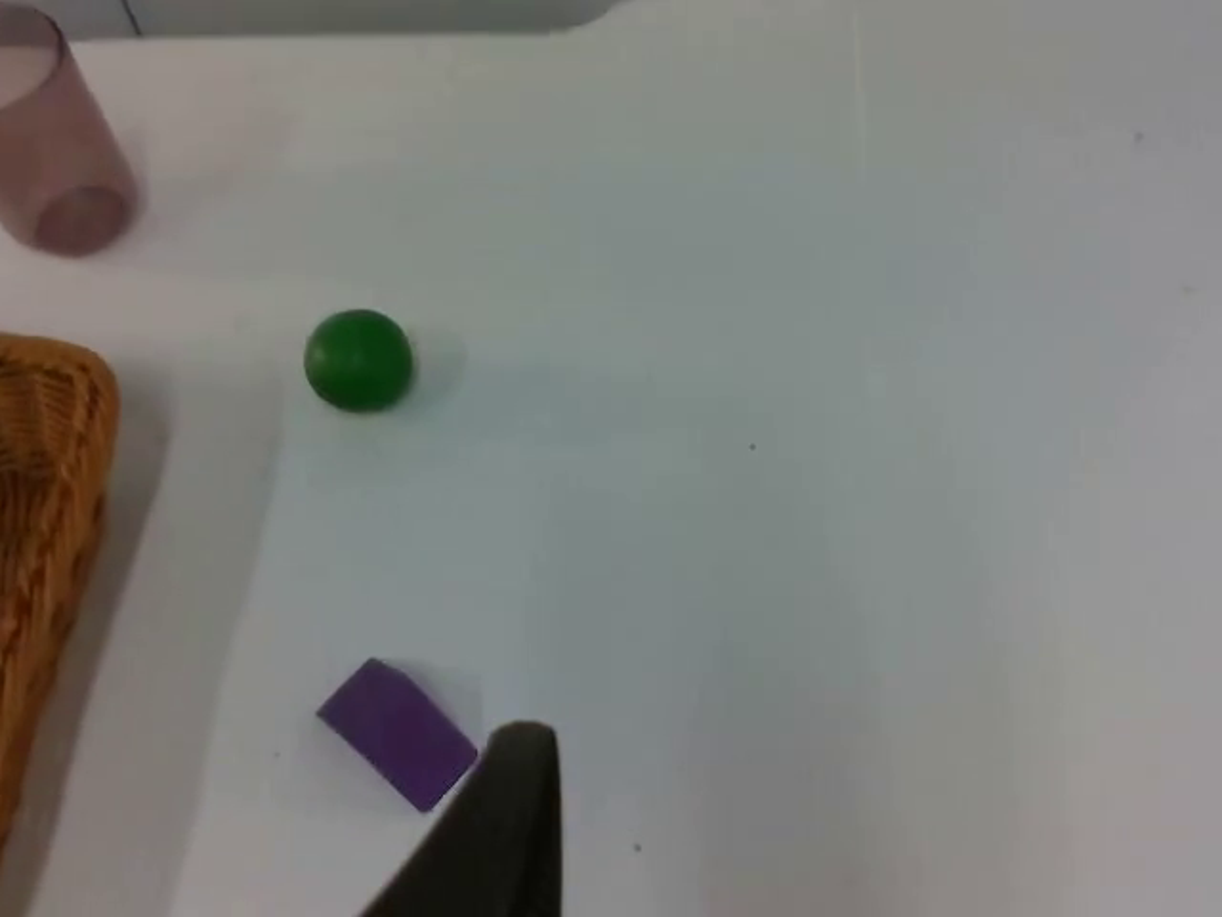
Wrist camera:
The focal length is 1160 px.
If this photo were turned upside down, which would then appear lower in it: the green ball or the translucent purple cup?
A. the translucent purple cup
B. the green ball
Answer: A
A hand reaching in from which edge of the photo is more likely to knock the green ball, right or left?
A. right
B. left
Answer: B
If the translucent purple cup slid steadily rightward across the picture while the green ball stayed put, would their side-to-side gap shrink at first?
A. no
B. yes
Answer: B
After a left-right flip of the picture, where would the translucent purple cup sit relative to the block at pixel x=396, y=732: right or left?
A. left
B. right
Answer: B
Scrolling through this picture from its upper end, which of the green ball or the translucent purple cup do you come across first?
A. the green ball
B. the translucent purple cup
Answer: B
